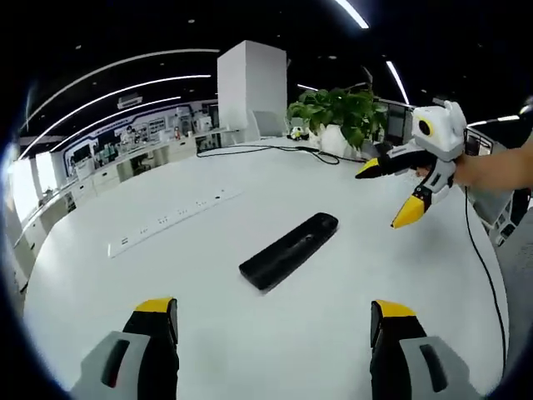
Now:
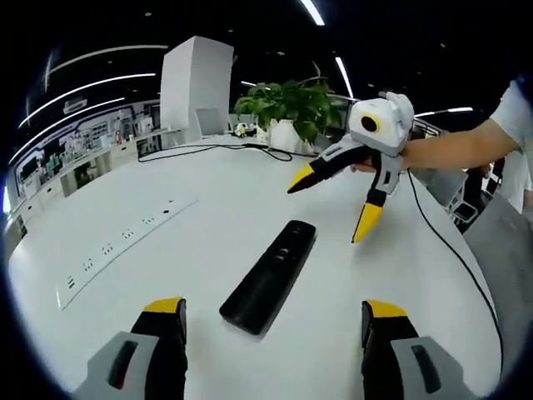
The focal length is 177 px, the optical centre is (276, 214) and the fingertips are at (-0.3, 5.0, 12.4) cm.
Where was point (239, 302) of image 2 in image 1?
[256, 262]
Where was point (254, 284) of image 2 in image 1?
[273, 253]
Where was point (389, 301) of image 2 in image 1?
[398, 301]
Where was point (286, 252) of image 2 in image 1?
[311, 238]
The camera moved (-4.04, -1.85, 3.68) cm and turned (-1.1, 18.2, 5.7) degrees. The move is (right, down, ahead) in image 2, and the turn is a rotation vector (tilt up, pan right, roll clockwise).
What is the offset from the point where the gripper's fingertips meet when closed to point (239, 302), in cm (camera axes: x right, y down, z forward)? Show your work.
Same point in image 1: (256, 262)
Lens distortion: too large to triangulate
Estimated depth: about 13.1 cm
Right of the camera: about -3.0 cm
Down from the camera: about 7.3 cm
From the fingertips = (right, down, depth) - fingertips = (-3.0, 7.3, 13.1) - (-0.3, 5.0, 12.4) = (-2.7, 2.3, 0.7) cm
Between the fingers? no
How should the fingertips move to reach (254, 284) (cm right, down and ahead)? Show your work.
Same point in image 1: (273, 253)
Lens distortion: small
Without the rotation = (273, 253) rotated by (1.1, -18.2, -5.7) degrees = (219, 254)
Disparity in x = 219 - 254 = -35 px
Pixels from centre = 219 - 276 = -57 px
Depth = (focal length * move right - pixels from centre * move ahead) / disparity = (177 * (-4.04) - (-57) * 3.68) / (-35) = (-715.08 - (-209.76)) / (-35) = -505.32 / (-35) = 14.4 cm
Right of the camera: about -1.9 cm
Down from the camera: about 6.1 cm
From the fingertips = (right, down, depth) - fingertips = (-1.9, 6.1, 14.4) - (-0.3, 5.0, 12.4) = (-1.6, 1.1, 2.0) cm
Between the fingers? no
